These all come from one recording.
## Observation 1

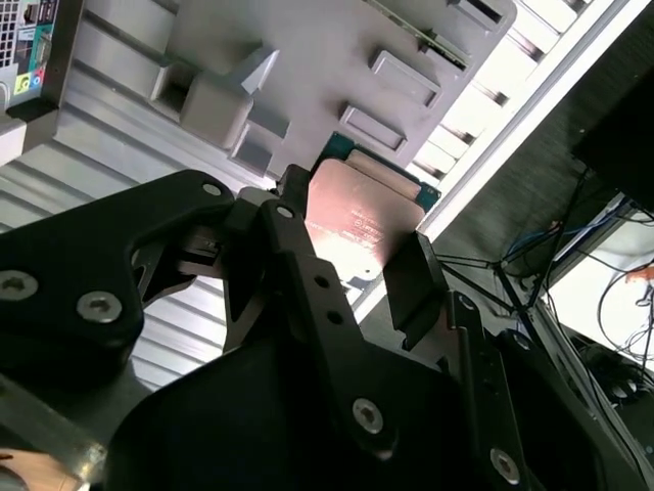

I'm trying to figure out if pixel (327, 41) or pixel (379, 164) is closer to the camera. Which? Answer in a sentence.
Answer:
Pixel (379, 164) is the nearer one.
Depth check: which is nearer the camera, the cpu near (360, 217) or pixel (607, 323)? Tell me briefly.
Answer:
The cpu near (360, 217), by the look of it.
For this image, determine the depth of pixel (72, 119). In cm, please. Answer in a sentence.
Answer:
Pixel (72, 119) sits about 35.0 cm away.
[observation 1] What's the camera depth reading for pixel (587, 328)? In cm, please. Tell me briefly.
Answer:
Somewhere near 141.7 cm.
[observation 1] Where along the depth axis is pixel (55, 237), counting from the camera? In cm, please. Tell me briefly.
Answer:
About 7.0 cm.
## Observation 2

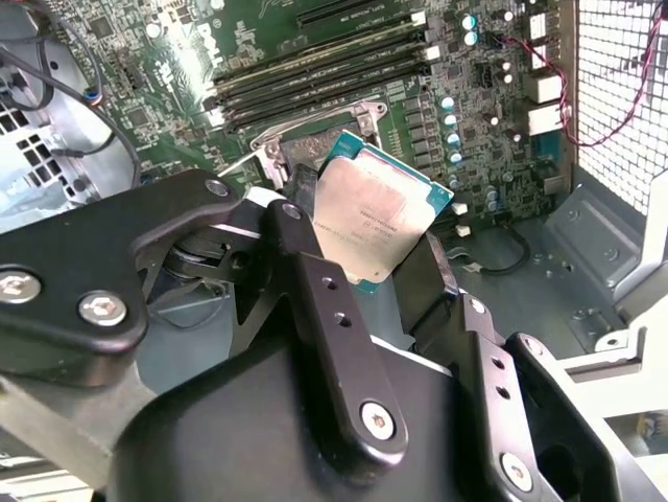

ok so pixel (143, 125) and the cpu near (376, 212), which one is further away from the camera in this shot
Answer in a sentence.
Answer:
I'd go with pixel (143, 125).
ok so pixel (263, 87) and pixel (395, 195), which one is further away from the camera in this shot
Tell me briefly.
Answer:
Pixel (263, 87).
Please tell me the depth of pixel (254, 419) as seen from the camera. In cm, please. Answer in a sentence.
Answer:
It's 6.1 cm away.
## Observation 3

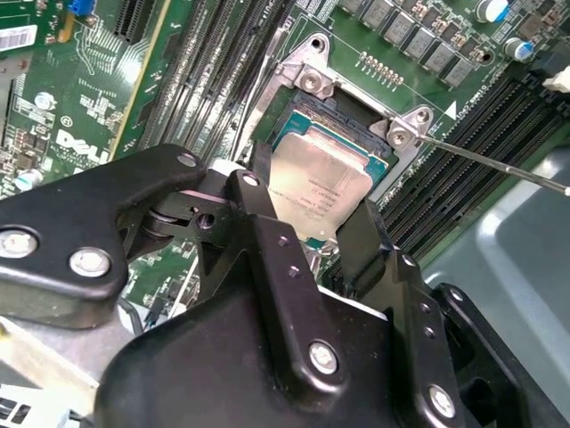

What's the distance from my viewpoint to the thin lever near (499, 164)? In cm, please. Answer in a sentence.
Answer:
The camera is 11.4 cm from the thin lever near (499, 164).
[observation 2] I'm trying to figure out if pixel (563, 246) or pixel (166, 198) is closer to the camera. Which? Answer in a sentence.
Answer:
It looks like pixel (166, 198) is nearer.
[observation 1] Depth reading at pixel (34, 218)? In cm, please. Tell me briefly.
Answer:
Depth: 40.6 cm.
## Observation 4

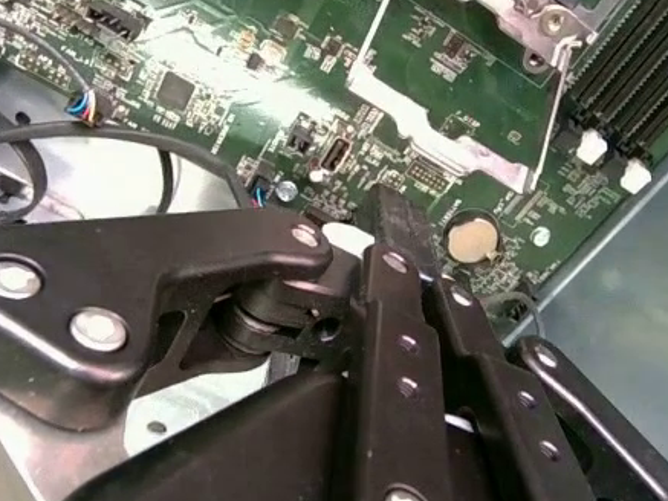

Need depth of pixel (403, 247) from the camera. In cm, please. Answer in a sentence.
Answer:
The depth is 13.8 cm.
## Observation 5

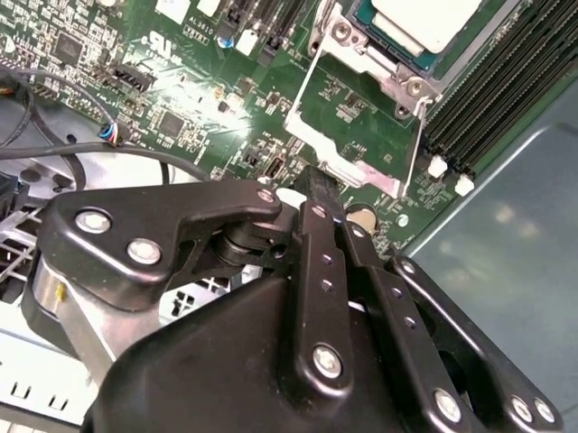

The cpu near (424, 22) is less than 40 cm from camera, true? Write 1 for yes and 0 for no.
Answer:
1
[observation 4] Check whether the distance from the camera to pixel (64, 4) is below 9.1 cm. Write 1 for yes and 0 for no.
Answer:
0
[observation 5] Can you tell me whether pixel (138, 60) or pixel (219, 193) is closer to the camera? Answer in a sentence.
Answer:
The nearer one is pixel (219, 193).
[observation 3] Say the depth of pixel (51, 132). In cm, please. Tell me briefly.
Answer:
16.7 cm or so.
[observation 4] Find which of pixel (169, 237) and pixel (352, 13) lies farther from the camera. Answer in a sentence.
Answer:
Pixel (352, 13) is the more distant one.
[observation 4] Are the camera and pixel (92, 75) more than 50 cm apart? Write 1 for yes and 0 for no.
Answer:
0
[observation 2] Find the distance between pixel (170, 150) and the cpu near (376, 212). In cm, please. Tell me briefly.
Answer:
Looks like 22.6 cm.
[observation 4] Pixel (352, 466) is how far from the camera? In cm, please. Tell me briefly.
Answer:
6.6 cm, roughly.
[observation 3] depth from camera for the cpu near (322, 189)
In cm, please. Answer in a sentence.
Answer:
That's 14.6 cm.
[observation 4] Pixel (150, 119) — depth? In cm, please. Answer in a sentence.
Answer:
It's roughly 22.1 cm from the lens.
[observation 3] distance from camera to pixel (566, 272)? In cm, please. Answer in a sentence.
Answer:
The depth is 13.9 cm.
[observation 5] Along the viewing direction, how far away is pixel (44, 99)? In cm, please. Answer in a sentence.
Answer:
It's about 19.9 cm away.
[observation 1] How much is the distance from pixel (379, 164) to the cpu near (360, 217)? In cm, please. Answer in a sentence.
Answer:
That's roughly 2.0 cm.
